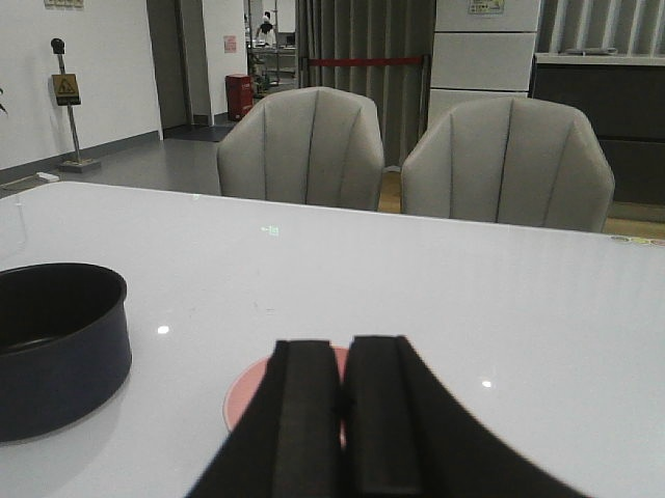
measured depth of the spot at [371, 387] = 9.1 cm.
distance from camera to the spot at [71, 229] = 86.5 cm.
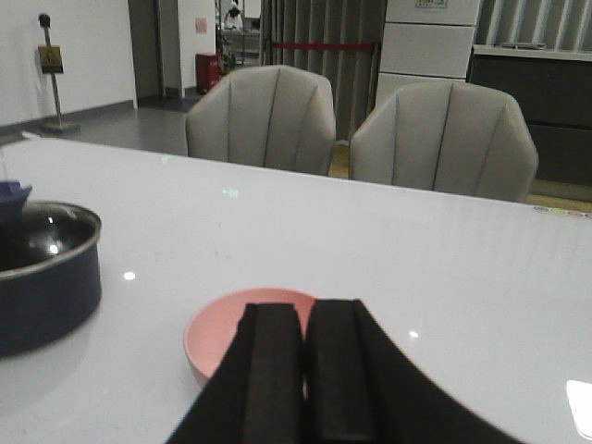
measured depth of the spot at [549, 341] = 47.6 cm.
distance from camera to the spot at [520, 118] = 116.7 cm.
